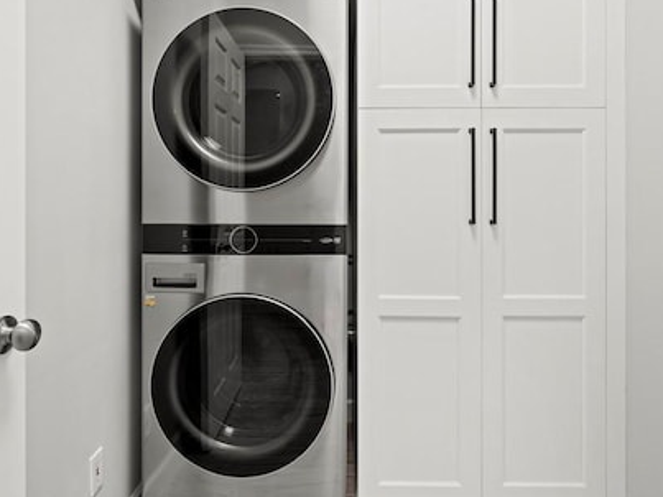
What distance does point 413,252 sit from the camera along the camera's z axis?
193 cm

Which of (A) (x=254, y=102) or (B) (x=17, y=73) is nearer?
(B) (x=17, y=73)

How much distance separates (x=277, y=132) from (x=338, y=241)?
374mm

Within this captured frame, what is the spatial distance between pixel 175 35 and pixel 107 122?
0.35 m

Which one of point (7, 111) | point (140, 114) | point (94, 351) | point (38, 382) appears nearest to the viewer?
point (7, 111)

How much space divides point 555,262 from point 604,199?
9.6 inches

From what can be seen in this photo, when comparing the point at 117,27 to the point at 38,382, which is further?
the point at 117,27

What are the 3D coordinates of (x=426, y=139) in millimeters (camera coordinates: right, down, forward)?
(293, -338, 1902)

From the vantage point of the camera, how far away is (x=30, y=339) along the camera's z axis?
1010mm

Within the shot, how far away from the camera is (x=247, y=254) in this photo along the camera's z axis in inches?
74.1

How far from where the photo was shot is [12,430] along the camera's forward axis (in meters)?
1.07

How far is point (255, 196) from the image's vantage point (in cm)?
187

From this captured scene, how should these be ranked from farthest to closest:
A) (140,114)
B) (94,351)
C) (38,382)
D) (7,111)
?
(140,114) > (94,351) > (38,382) > (7,111)

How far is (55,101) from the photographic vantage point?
4.64 ft

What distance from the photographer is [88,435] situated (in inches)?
65.4

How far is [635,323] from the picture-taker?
6.12 feet

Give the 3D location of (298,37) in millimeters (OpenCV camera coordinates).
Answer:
(-99, -638, 1845)

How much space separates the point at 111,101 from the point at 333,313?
2.93ft

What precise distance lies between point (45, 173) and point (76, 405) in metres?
0.59

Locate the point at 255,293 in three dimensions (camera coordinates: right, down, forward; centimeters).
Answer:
(-23, 13, 189)

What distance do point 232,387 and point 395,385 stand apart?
497 millimetres

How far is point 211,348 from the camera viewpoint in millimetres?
1914
